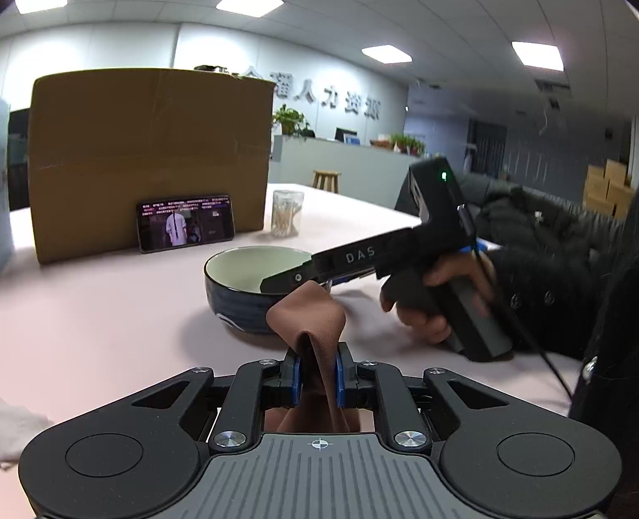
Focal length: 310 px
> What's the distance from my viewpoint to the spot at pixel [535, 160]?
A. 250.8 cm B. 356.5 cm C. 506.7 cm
C
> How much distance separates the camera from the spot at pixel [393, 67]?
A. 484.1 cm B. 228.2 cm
A
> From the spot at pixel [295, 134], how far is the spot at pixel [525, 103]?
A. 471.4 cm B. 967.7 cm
A
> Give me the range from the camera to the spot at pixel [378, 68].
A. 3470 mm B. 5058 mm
B
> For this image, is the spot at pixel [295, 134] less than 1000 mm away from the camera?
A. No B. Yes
A
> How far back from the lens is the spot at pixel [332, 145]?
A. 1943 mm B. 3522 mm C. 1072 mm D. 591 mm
B
